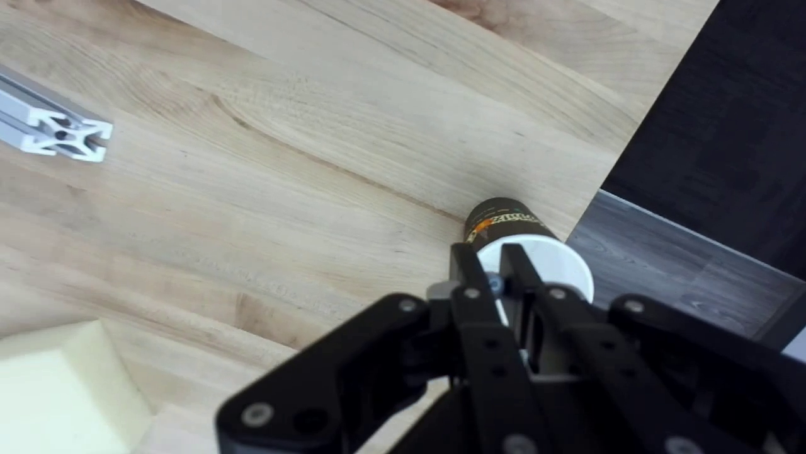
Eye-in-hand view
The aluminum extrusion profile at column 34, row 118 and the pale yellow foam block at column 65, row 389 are 248 millimetres apart.
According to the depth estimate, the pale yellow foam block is 428 millimetres from the camera.
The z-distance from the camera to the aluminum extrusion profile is 343 millimetres.
